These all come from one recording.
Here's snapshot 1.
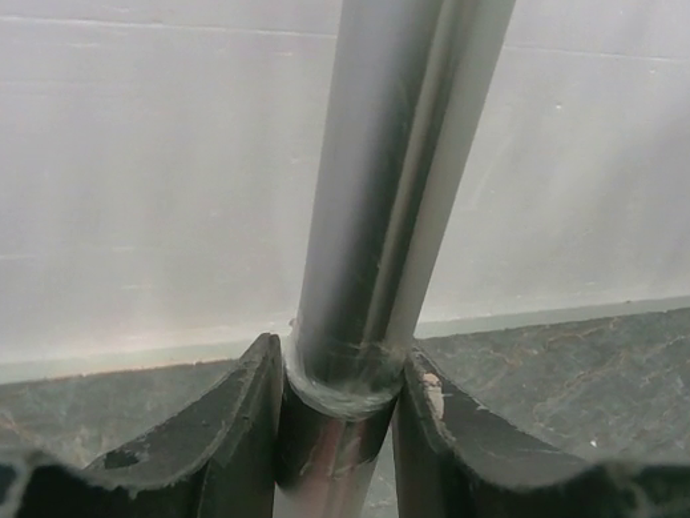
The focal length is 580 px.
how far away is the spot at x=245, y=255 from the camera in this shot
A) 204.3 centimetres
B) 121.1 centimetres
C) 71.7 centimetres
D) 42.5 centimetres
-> D
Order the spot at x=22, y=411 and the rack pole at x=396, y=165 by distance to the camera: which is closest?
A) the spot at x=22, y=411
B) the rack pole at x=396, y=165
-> B
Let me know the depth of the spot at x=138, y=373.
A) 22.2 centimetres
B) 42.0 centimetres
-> B
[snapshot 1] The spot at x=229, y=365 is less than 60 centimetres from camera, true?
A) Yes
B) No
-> A
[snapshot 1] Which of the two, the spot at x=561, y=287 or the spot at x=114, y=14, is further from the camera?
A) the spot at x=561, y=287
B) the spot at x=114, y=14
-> A
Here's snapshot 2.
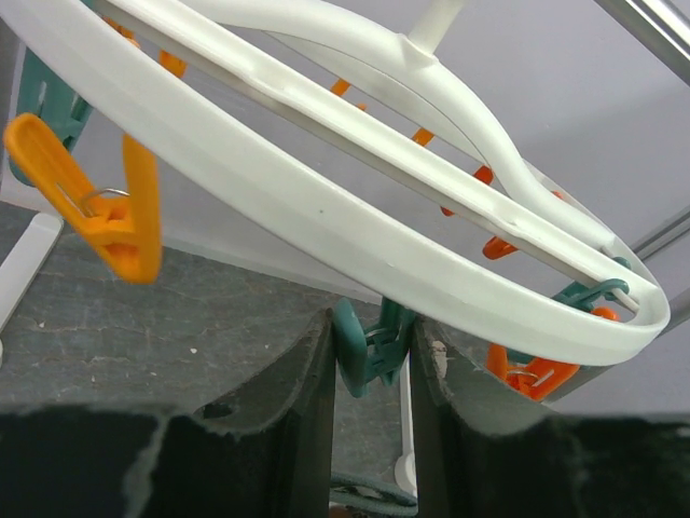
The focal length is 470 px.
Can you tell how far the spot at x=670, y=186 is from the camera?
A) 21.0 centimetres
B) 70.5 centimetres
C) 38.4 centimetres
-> B
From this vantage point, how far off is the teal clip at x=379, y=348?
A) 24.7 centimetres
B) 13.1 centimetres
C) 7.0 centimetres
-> B
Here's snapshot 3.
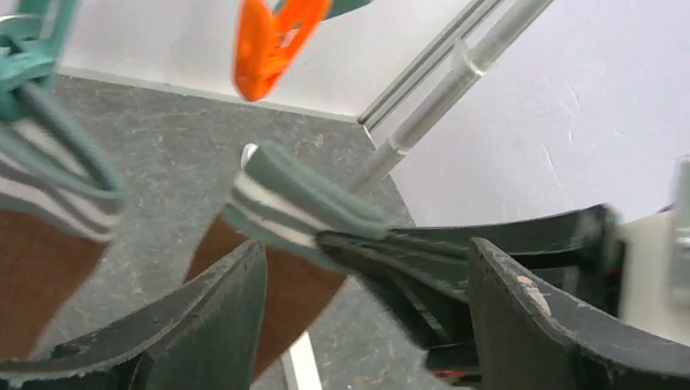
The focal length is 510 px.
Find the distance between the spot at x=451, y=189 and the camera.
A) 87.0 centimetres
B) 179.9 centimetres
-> A
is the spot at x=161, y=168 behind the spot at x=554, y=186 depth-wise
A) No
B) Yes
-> A
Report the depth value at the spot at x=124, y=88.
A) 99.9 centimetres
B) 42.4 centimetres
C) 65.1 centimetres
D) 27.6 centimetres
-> C
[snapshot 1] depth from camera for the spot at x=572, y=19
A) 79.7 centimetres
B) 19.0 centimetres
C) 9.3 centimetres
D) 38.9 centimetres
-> D
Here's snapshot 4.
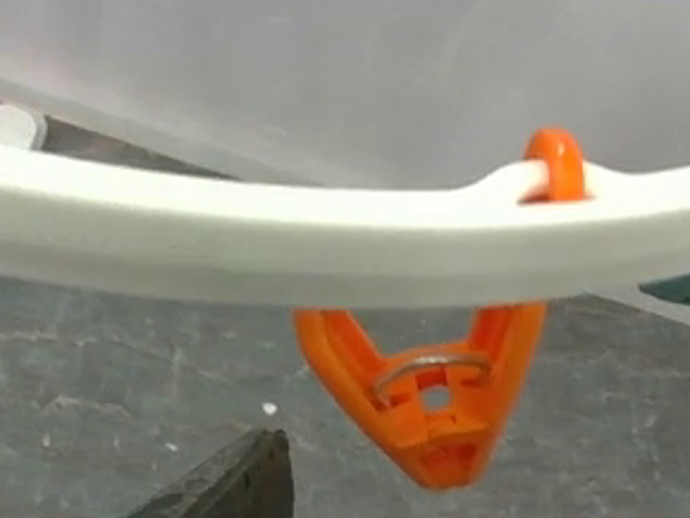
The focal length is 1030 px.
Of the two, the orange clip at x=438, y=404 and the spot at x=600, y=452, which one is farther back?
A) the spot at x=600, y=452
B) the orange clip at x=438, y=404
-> A
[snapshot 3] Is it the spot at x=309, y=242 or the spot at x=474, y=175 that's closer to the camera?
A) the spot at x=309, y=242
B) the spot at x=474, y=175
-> A
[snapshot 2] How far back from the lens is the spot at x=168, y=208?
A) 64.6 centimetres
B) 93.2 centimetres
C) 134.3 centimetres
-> A
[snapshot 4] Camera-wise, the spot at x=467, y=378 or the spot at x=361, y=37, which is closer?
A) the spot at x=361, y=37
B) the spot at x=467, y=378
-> B
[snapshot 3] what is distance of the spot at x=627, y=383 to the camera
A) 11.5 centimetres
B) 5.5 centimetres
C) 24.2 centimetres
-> B
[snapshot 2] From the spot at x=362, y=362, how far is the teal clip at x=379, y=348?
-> 0.7 centimetres
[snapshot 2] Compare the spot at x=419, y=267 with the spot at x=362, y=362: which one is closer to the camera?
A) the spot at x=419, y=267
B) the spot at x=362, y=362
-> A
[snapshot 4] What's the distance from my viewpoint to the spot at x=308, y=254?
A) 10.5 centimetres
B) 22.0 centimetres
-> A
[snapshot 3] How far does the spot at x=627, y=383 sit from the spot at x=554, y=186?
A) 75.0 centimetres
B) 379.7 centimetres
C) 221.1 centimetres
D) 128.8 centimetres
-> A
